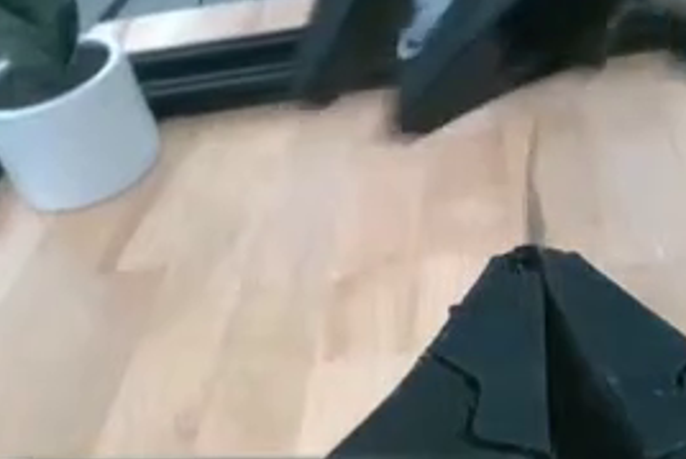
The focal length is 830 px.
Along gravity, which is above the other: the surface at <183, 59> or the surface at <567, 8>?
The surface at <567, 8>.

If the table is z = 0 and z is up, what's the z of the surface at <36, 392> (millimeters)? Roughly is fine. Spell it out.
Zero millimetres.

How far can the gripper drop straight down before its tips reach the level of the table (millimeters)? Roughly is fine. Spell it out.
Two hundred ten millimetres.

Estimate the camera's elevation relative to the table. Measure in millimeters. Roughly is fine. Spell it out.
Two hundred eighty-eight millimetres.

